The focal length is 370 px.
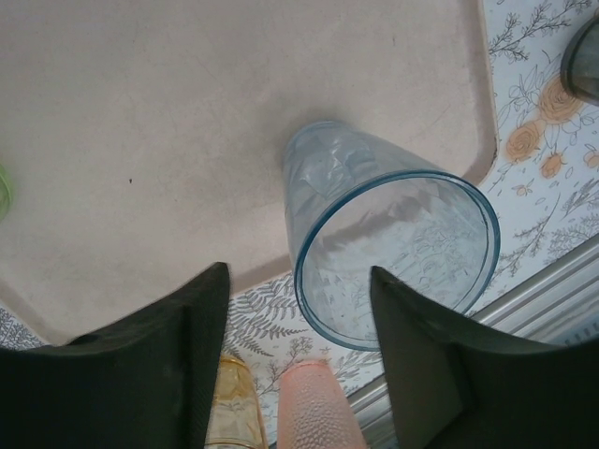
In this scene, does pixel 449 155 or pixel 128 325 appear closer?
pixel 128 325

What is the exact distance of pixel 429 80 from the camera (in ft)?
0.815

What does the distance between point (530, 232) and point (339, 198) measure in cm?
28.2

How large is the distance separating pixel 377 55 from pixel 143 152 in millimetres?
166

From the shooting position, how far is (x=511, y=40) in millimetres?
247

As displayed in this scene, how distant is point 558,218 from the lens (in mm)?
325

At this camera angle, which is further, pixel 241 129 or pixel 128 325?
pixel 241 129

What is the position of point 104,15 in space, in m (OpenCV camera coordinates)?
(-0.108, -0.118, 0.204)

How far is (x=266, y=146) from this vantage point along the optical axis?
0.828ft

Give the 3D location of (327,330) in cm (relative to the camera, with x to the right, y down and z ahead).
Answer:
(1.3, 4.5, 15.5)

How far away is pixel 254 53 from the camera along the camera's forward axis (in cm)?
22.5

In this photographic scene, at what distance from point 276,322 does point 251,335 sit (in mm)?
27

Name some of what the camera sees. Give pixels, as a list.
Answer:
- blue glass [393, 243]

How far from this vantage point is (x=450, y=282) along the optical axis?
6.40 inches

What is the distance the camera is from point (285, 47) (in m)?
0.226

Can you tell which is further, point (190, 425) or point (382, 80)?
point (382, 80)

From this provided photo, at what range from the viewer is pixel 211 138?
0.245m

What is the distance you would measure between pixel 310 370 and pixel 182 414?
0.914ft
